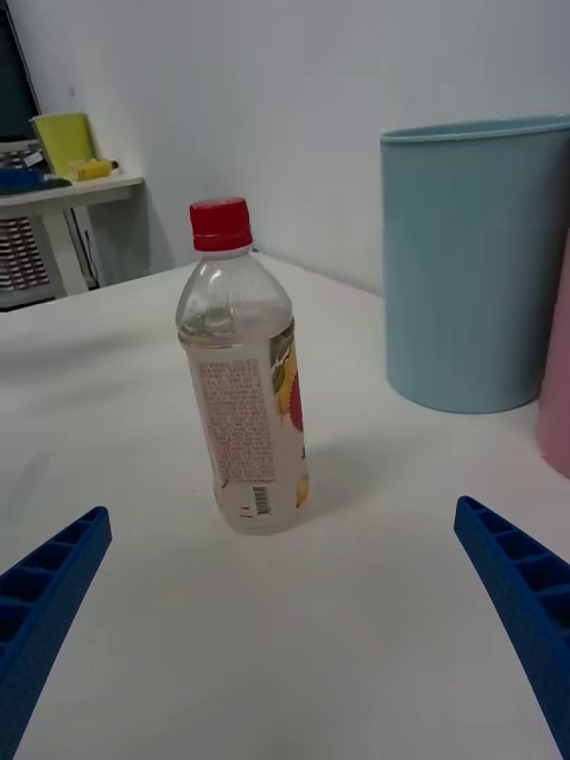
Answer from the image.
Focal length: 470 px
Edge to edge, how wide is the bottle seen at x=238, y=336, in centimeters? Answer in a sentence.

The breadth of the bottle seen at x=238, y=336 is about 6.1 cm.

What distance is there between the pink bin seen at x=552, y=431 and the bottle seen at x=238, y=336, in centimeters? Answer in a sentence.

The vector from the pink bin seen at x=552, y=431 to the bottle seen at x=238, y=336 has a length of 24.6 cm.

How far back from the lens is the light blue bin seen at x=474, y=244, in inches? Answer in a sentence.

The light blue bin seen at x=474, y=244 is at a depth of 13.1 in.

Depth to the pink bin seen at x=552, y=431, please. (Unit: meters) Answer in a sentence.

The pink bin seen at x=552, y=431 lies at roughly 0.336 m from the camera.

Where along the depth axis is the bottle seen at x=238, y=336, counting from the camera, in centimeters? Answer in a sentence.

Measured from the camera, the bottle seen at x=238, y=336 is 24.4 cm away.

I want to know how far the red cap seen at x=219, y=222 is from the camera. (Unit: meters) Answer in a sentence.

The z-distance from the camera to the red cap seen at x=219, y=222 is 0.231 m.

